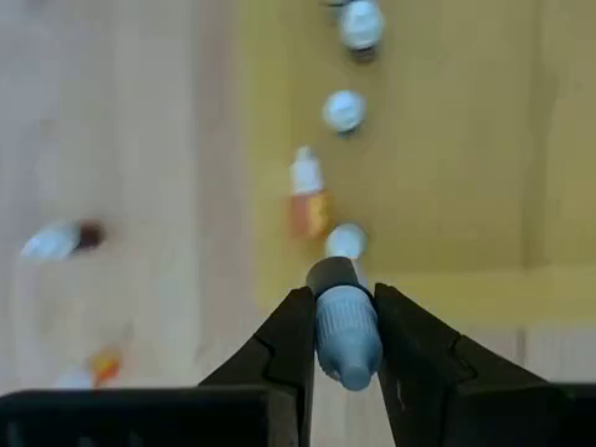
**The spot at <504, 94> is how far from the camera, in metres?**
approximately 0.210 m

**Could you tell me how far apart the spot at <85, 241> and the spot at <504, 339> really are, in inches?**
approximately 10.3 in

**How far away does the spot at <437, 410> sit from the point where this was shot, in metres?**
approximately 0.063 m

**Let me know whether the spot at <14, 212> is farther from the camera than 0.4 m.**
no

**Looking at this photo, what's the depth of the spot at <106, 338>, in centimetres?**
approximately 27.6 cm

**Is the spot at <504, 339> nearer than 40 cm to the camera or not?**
yes

